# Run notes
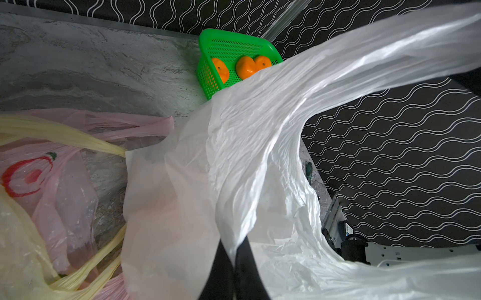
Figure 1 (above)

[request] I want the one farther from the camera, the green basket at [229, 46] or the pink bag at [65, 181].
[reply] the green basket
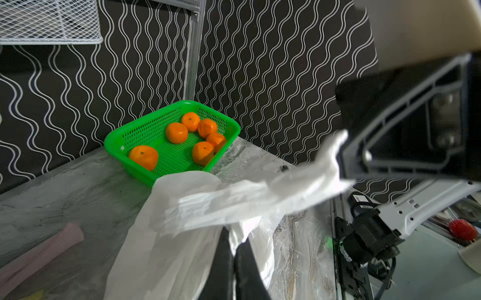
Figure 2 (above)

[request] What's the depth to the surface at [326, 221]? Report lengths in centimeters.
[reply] 53.4 centimetres
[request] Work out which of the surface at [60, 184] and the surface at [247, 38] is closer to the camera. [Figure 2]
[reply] the surface at [60, 184]
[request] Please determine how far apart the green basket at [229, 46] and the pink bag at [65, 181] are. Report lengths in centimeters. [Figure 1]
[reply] 46.2 centimetres
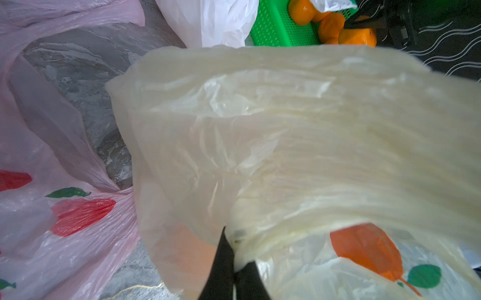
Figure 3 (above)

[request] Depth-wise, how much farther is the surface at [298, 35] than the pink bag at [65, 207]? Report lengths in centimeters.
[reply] 29.9 centimetres
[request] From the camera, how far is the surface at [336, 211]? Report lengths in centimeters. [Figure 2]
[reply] 58.0 centimetres
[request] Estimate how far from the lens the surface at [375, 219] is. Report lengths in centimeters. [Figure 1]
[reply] 68.3 centimetres
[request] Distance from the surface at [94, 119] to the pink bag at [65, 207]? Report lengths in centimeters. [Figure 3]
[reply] 9.8 centimetres
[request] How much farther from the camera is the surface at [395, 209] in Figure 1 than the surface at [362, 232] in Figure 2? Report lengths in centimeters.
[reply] 23.1 centimetres
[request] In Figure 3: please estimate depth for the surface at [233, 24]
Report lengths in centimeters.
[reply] 21.7 centimetres
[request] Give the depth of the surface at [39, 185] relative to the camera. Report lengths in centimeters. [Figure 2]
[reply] 38.1 centimetres
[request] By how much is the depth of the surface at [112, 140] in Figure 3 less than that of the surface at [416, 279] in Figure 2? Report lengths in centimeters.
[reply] 24.3 centimetres
